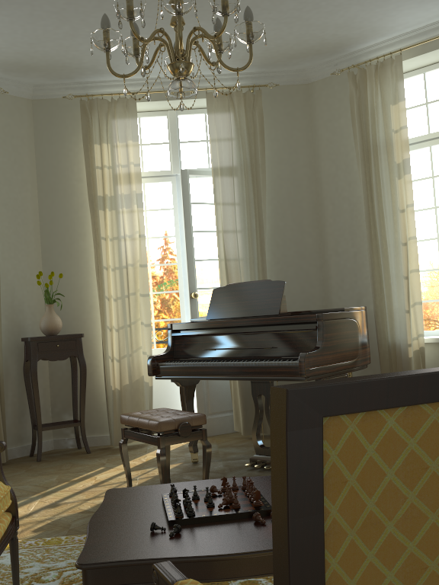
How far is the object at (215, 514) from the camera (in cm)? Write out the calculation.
Edges: (164, 510), (267, 500)
Physical size: about 37.6 cm
Apparent size = sqrt((267 - 164)^2 + (510 - 500)^2) = 103 px
Focal length: about 680 px
Depth = focal length * physical size / apparent size = 680 * 37.6 / 103 = 248.2 cm
